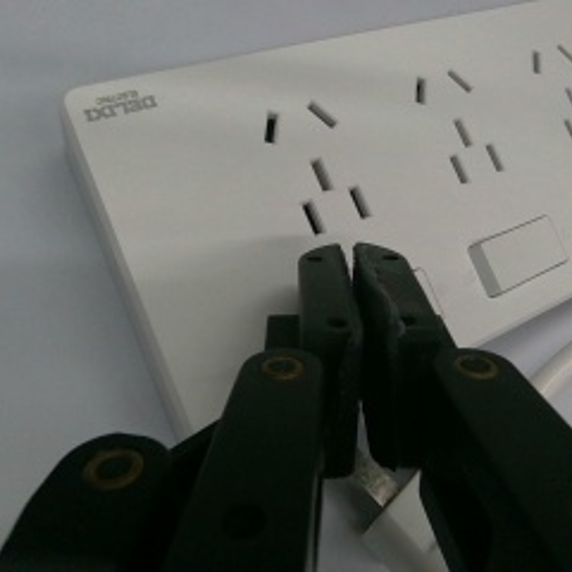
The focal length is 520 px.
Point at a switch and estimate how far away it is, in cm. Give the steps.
Pixel: (520, 253)
Opposite edges: (506, 231), (530, 278)
Span in pixels = sqrt((530 - 506)^2 + (278 - 231)^2) = 53 px
Physical span: about 1.3 cm
Distance = focal length * physical span / span in pixels = 520 * 1.3 / 53 = 12.8 cm
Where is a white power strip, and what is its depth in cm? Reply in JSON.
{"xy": [520, 141], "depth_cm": 14.2}
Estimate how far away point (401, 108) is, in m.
0.132
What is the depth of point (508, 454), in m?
0.057
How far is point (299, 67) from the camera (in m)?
0.125
